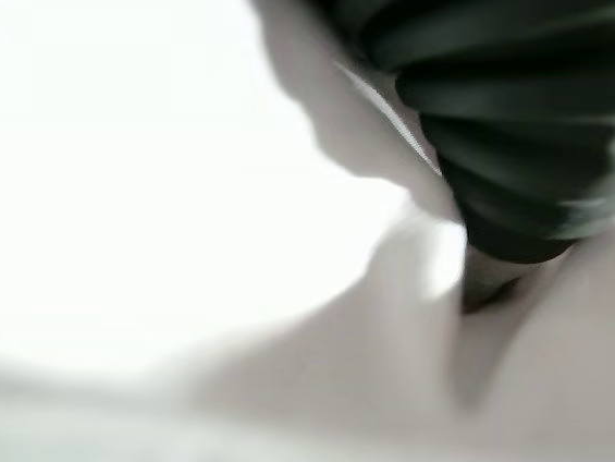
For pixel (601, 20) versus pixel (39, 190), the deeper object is pixel (39, 190).
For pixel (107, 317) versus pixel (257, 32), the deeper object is pixel (257, 32).
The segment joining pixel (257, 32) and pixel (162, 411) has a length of 3.2 inches.
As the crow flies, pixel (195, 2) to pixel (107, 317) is 2.5 inches.
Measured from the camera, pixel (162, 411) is 2.4 inches away.
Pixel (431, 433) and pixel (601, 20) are 3.2 inches apart.
